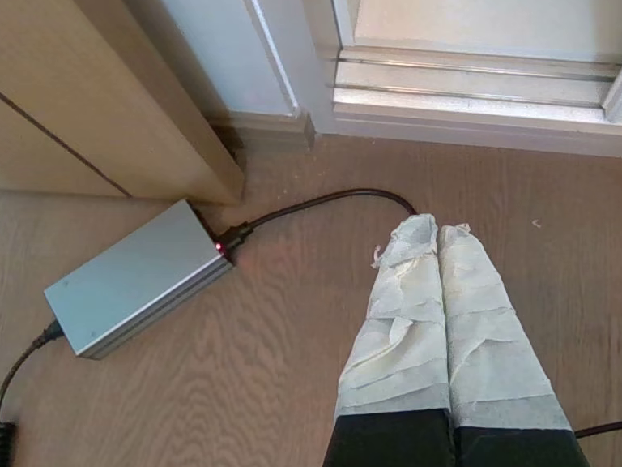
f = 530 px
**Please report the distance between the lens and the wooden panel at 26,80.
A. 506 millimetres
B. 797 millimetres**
A

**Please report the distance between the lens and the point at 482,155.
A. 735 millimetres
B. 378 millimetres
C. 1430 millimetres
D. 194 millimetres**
A

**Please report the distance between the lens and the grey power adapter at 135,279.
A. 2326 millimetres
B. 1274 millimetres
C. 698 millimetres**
C

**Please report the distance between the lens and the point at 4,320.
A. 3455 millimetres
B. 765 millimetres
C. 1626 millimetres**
B

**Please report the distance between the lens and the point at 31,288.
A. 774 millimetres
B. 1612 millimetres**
A

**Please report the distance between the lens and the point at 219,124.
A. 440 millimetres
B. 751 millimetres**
B

